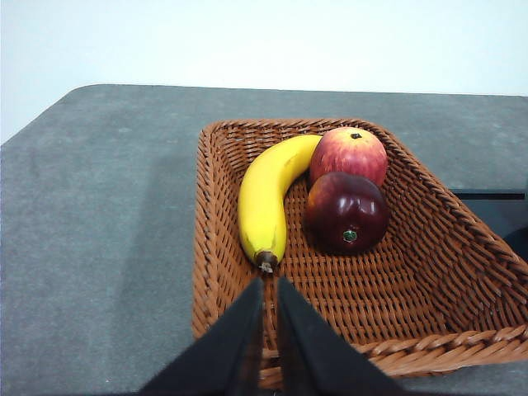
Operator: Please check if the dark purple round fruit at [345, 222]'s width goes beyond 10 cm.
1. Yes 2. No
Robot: 2
